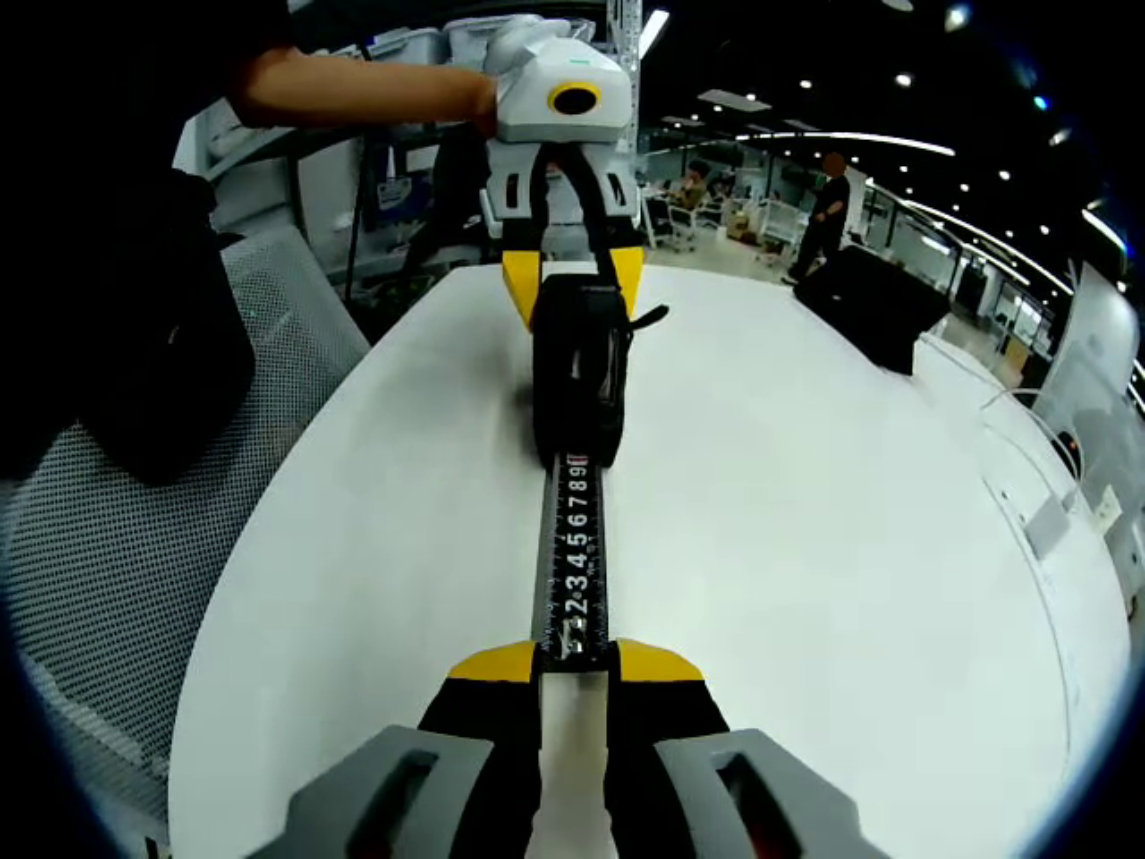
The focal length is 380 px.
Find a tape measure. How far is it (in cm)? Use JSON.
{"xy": [575, 639], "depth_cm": 12.0}
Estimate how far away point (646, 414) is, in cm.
23.8
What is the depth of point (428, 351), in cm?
30.1
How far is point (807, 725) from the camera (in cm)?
10.0
